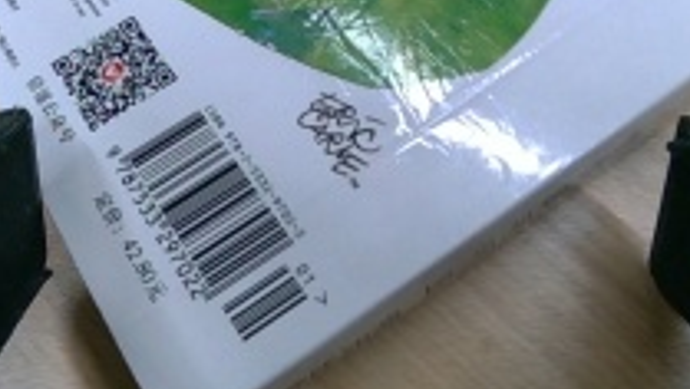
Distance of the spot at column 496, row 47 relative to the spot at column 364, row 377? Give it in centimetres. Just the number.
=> 4.9
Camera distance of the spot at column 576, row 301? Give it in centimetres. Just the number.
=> 10.7
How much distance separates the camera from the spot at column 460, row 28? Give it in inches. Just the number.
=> 3.9
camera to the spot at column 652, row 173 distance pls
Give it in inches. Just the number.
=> 4.5
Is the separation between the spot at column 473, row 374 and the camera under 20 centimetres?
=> yes
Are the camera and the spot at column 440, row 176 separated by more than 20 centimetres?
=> no
